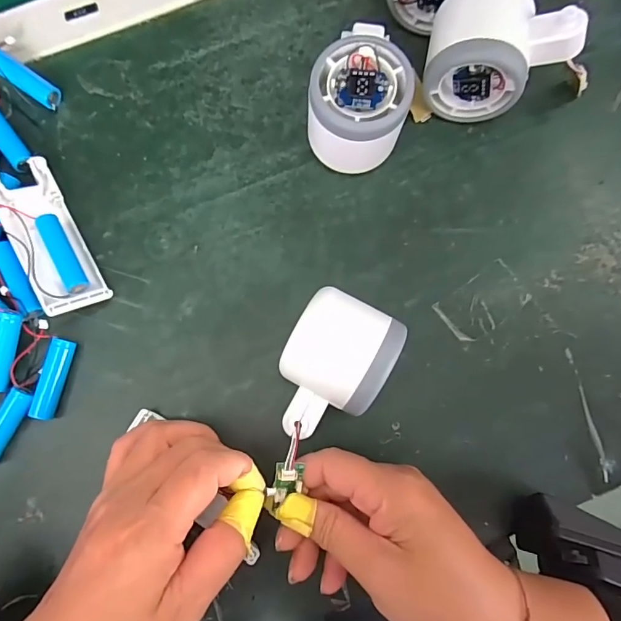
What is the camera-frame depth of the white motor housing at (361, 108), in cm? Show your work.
Edge pixels: (361, 22), (361, 174)
True span parallel to the image plane: about 9.4 cm
Span in the image = 174 - 22 = 152 px
Focal length: about 440 px
Distance from the camera = focal length * true span / span in the image = 440 * 9.4 / 152 = 27.2 cm
